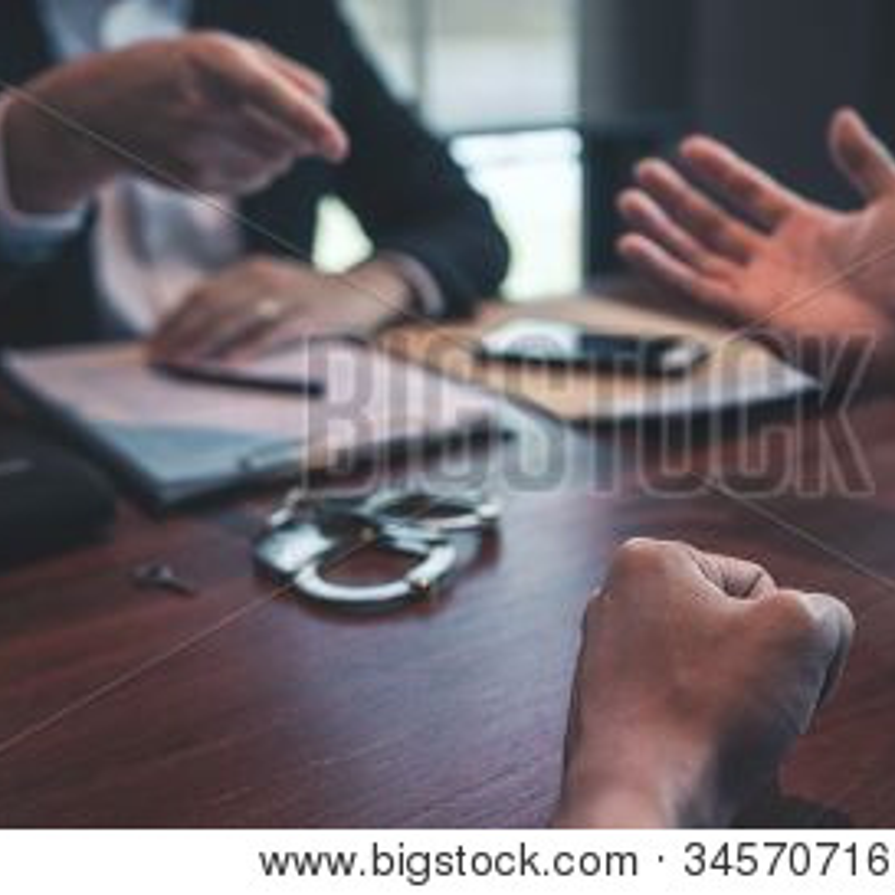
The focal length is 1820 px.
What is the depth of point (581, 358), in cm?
112.0
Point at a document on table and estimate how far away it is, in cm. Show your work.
Position in the image: (240, 411)
Opposite edges: (4, 372), (496, 411)
Size in the image = √((496 − 4)² + (411 − 372)²) = 494 px
Actual size ≈ 27.7 cm
Depth = focal length × actual size ÷ size in the image = 1820 × 27.7 ÷ 494 = 102.1 cm
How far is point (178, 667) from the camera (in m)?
0.781
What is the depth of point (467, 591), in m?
0.836
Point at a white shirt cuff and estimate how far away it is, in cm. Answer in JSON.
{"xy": [4, 211], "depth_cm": 115.3}
